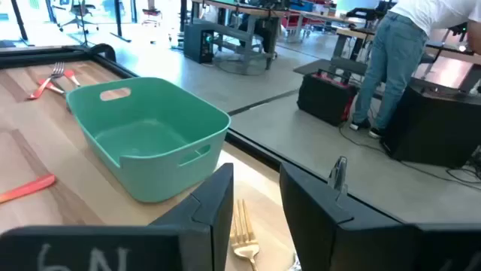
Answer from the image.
Input: Gripper needs to face the gold fork at (x=242, y=229). What's the shift across and up/down?
A) left: 0.7 cm and down: 13.1 cm B) left: 0.7 cm and up: 13.1 cm
Output: A
Input: How far does the hand need to go straight ahead to be even with the gold fork at (x=242, y=229)?
A) 7.7 cm B) 16.6 cm C) 11.3 cm D) 24.4 cm
Output: C
